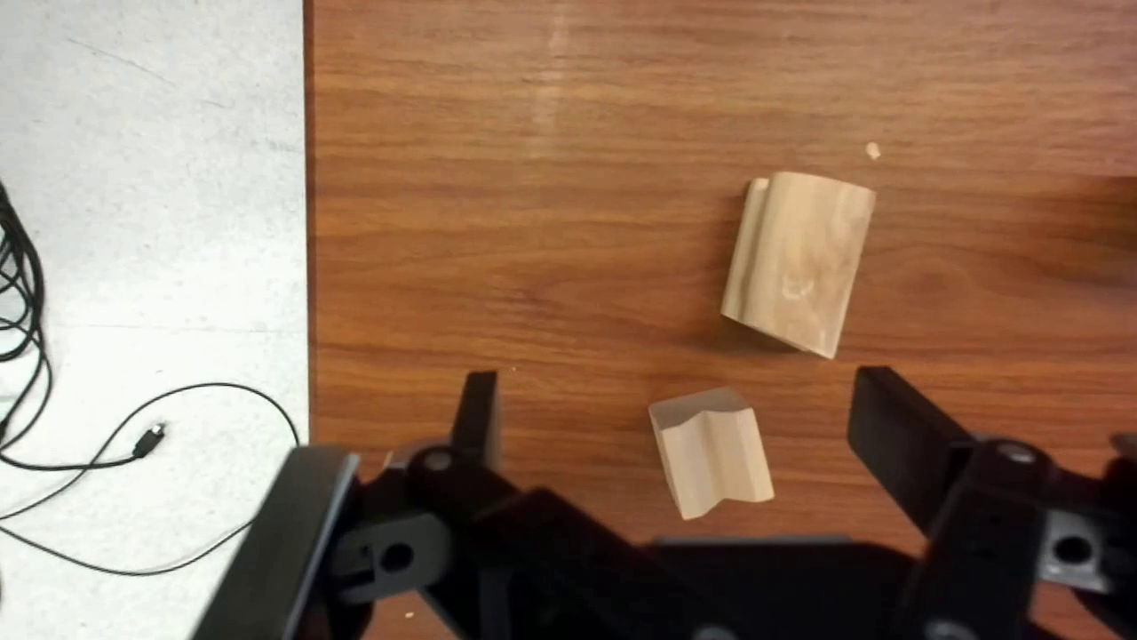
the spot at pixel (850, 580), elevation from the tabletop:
14 centimeters.
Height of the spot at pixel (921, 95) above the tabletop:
0 centimeters.
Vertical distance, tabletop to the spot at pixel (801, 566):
14 centimeters.
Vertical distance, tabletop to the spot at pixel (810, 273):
3 centimeters.
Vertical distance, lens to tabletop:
22 centimeters.
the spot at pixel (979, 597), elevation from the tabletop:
15 centimeters.
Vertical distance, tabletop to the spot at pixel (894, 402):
9 centimeters.
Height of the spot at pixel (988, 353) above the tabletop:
0 centimeters.
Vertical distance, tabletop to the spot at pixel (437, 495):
12 centimeters.
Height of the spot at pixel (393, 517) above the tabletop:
12 centimeters.
